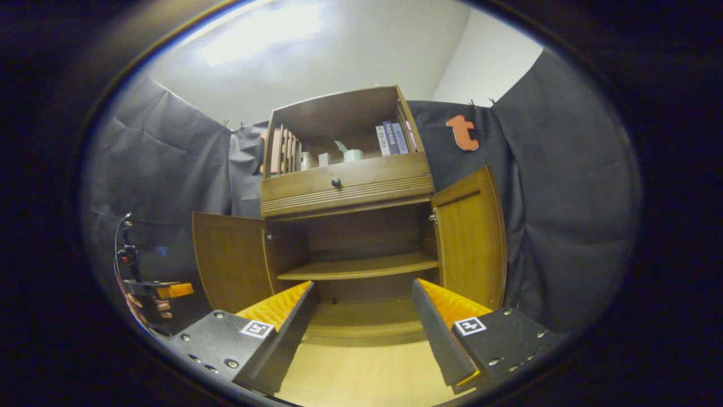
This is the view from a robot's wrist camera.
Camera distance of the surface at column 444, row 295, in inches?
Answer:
3.9 in
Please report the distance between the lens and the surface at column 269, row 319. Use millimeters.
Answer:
72 mm
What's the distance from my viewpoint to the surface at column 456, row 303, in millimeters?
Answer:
86 mm
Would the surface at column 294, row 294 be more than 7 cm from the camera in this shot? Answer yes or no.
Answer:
Yes
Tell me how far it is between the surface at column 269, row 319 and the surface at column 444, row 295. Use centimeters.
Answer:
11.0 cm
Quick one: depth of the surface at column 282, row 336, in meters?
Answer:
0.060 m
